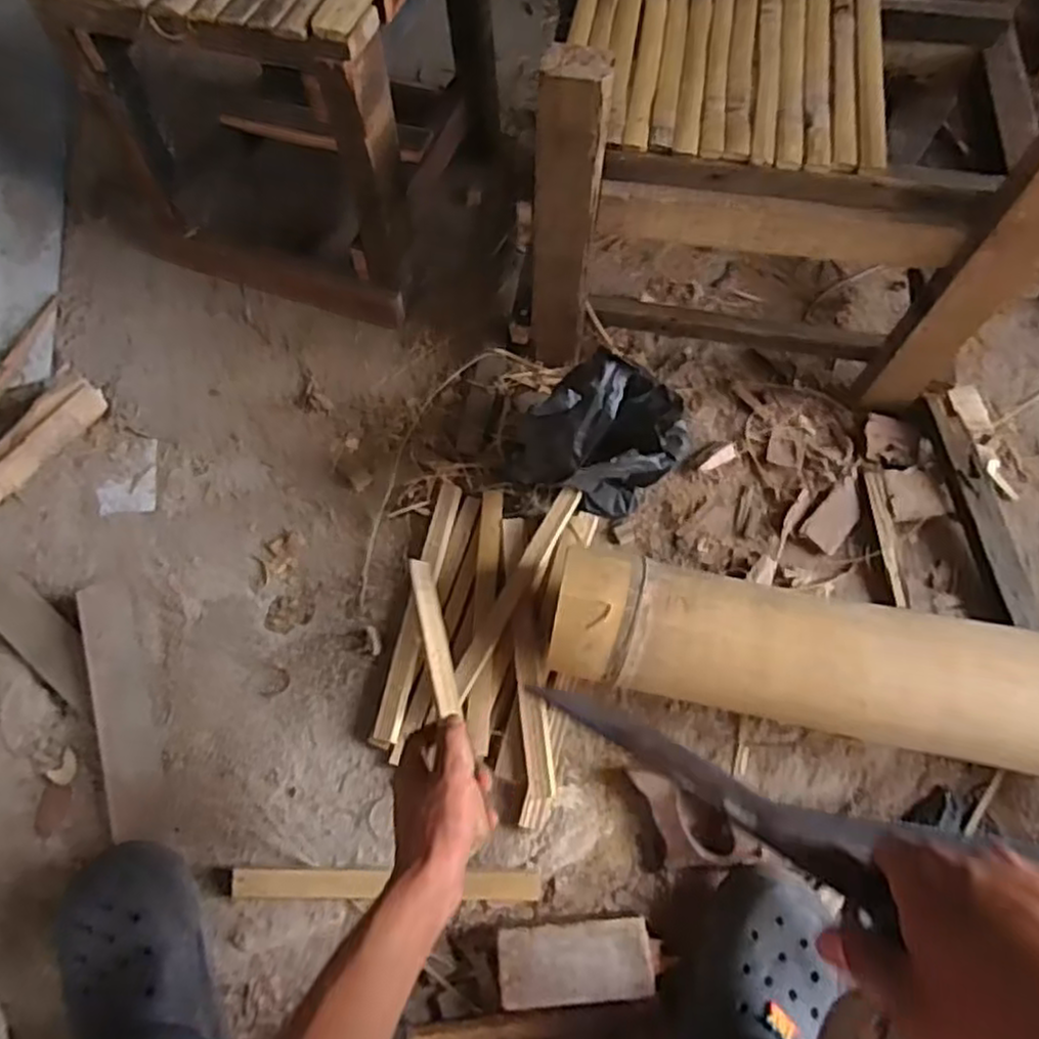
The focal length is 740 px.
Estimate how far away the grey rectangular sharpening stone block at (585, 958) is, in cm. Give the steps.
Edge pixels: (498, 972), (655, 957)
Physical size ≈ 13.6 cm
Apparent size = √((655 − 498)² + (972 − 957)²) = 158 px
Depth = focal length × physical size / apparent size = 740 × 13.6 / 158 = 63.7 cm
